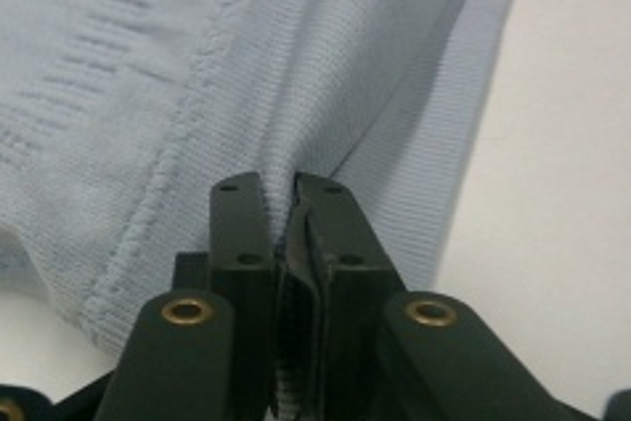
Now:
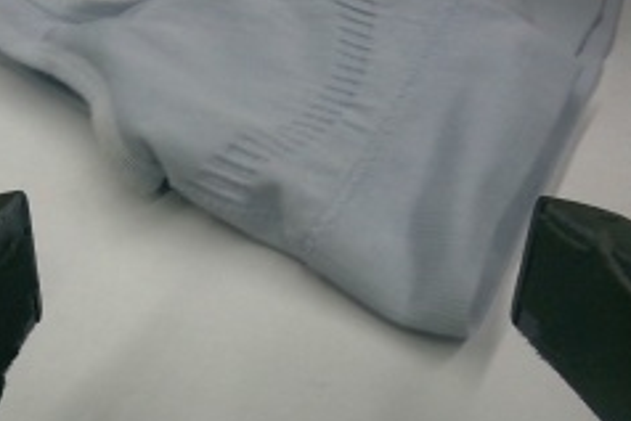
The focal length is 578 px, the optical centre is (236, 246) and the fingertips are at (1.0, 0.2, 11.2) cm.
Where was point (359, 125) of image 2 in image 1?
[159, 71]
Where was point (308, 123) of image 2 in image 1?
[72, 77]
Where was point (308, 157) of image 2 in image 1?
[73, 151]
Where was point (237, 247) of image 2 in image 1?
out of view
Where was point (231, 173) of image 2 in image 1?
out of view
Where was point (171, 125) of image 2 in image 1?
out of view
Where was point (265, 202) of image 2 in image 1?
[3, 254]
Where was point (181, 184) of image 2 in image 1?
out of view
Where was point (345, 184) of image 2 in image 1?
[143, 194]
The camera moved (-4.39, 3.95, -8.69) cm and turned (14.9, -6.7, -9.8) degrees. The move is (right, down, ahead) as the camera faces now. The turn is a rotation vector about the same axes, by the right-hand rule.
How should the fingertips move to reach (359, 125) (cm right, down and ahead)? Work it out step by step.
Match in image 1: (159, 71)
Lens distortion: small
Without the rotation = (159, 71) rotated by (-14.9, 6.7, 9.8) degrees = (246, 222)
Parallax in x = 246 - 359 = -113 px
Pixels from centre = 246 - 236 = 10 px
Depth = (focal length × move right - pixels from centre × move ahead) / parallax = (578 × (-4.39) - 10 × (-8.69)) / (-113) = (-2537.42 - (-86.9)) / (-113) = -2450.52 / (-113) = 21.7 cm
Right of the camera = (x - centre x) × depth / focal length = (359 - 236) × 21.7 / 578 = 4.6 cm
Down from the camera = (y - centre y) × depth / focal length = (125 - 246) × 21.7 / 578 = -4.5 cm
Offset = (right, down, depth) - fingertips = (4.6, -4.5, 21.7) - (1.0, 0.2, 11.2) = (3.6, -4.7, 10.5) cm
Would the fingertips close on that exact spot? no
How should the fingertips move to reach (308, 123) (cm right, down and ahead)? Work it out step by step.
Match in image 1: (72, 77)
Lens distortion: small
Without the rotation = (72, 77) rotated by (-14.9, 6.7, 9.8) degrees = (165, 215)
Parallax in x = 165 - 308 = -143 px
Pixels from centre = 165 - 236 = -71 px
Depth = (focal length × move right - pixels from centre × move ahead) / parallax = (578 × (-4.39) - (-71) × (-8.69)) / (-143) = (-2537.42 - 616.99) / (-143) = -3154.41 / (-143) = 22.1 cm
Right of the camera = (x - centre x) × depth / focal length = (308 - 236) × 22.1 / 578 = 2.8 cm
Down from the camera = (y - centre y) × depth / focal length = (123 - 246) × 22.1 / 578 = -4.7 cm
Offset = (right, down, depth) - fingertips = (2.8, -4.7, 22.1) - (1.0, 0.2, 11.2) = (1.8, -4.9, 10.9) cm
Would the fingertips close on that exact spot? no
